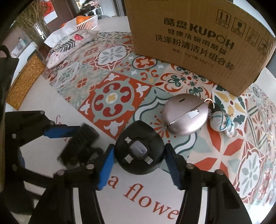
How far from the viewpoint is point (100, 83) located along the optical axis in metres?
0.180

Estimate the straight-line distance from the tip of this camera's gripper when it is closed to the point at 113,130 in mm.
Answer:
44

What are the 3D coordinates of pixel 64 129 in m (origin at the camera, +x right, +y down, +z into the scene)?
(-0.099, 0.014, 0.116)

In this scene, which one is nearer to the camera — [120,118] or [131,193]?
[131,193]

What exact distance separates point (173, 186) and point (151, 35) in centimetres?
22.5

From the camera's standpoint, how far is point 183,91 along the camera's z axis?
0.152 metres

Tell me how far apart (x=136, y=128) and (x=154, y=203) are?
9.5 centimetres

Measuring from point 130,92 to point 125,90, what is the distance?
0.010 metres

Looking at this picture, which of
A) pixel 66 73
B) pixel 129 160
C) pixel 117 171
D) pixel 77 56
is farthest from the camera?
pixel 77 56

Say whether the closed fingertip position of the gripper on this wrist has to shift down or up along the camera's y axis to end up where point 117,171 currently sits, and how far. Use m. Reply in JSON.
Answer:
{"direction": "down", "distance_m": 0.030}

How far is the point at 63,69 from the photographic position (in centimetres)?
23.4

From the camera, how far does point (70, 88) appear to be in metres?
0.190

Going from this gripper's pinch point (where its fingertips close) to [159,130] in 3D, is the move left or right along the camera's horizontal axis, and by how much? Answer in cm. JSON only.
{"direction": "right", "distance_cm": 2.4}

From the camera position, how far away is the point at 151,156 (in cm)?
9.8

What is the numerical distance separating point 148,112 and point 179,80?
0.078m

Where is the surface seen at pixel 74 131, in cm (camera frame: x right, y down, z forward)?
(-8.9, 1.8, 12.6)

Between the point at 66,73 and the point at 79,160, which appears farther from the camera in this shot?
the point at 66,73

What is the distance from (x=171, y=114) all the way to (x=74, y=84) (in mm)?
208

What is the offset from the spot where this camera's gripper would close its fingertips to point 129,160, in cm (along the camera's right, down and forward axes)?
(-1.1, 0.4, -3.0)

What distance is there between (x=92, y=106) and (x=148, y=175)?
0.432ft

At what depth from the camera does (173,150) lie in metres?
0.098

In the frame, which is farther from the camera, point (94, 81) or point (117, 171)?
point (94, 81)

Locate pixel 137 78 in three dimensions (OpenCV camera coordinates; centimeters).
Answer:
(-0.4, -6.9, 17.2)

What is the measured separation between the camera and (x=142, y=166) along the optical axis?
0.316 feet

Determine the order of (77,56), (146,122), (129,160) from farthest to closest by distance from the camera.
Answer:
(77,56), (146,122), (129,160)

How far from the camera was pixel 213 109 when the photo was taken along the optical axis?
12.9 centimetres

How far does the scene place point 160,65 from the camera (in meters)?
0.179
